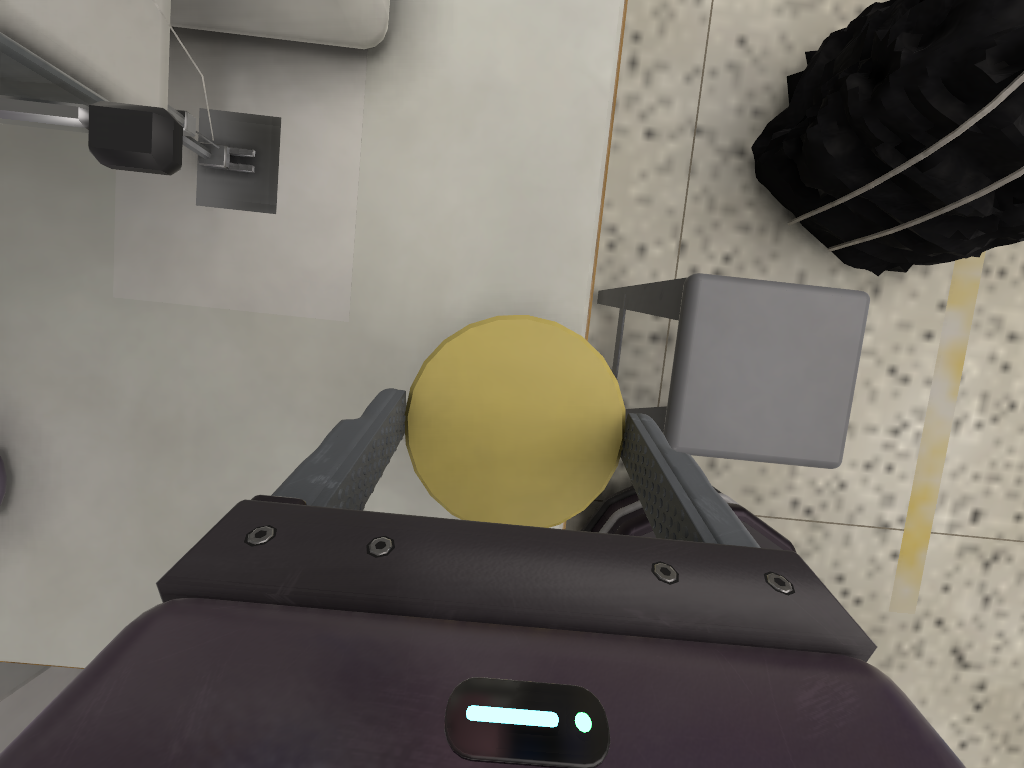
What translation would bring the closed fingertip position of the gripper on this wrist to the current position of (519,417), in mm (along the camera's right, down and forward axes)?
(2, -2, -5)

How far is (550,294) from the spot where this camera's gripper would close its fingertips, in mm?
160

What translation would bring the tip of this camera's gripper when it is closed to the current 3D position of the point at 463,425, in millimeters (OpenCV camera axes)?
(-22, 1, -5)

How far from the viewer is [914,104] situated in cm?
68.1

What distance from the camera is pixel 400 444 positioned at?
0.994 ft

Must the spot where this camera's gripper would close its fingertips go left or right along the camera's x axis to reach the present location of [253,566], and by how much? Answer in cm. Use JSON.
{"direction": "left", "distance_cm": 4.2}

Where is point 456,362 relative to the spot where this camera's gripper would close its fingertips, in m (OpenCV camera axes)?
(-0.024, -0.025, -0.007)

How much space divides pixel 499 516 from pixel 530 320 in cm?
8.4

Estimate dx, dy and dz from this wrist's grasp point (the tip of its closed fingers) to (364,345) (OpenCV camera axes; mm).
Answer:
(-117, -46, 133)

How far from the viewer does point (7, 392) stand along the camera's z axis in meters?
0.30

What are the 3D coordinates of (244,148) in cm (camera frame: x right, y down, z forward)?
(-20.0, -17.6, 28.3)

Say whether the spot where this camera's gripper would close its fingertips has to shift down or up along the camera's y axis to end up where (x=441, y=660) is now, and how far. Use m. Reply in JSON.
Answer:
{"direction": "down", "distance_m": 0.020}

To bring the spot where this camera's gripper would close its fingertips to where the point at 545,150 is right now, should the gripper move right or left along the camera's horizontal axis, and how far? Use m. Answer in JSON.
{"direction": "right", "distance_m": 0.024}

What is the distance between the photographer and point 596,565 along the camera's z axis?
6.7 cm

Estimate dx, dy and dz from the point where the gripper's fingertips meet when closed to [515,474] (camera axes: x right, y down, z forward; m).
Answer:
(0.000, 0.022, -0.003)

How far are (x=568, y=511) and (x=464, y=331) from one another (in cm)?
8.8

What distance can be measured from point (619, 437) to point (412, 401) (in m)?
0.09

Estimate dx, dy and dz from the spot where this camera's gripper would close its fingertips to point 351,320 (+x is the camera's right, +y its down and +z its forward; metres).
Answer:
(-0.126, -0.066, 0.132)

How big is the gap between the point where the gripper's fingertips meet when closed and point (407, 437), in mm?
46

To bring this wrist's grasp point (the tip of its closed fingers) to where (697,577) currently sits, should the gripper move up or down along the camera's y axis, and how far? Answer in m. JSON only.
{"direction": "down", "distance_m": 0.018}
